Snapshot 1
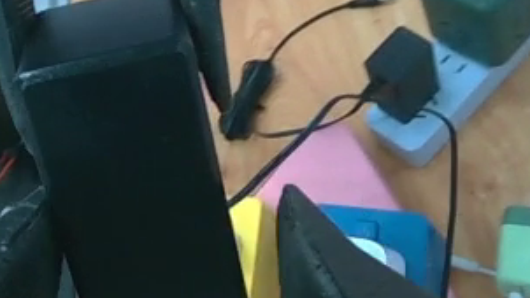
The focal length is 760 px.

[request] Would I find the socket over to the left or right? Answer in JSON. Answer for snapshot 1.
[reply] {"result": "right"}
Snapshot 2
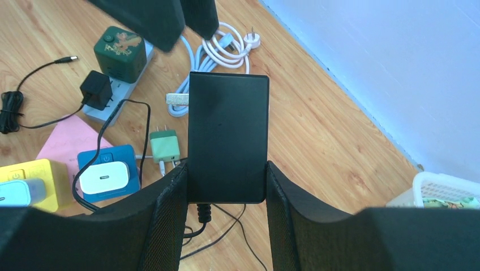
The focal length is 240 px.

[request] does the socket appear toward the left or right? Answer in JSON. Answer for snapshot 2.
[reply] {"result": "left"}
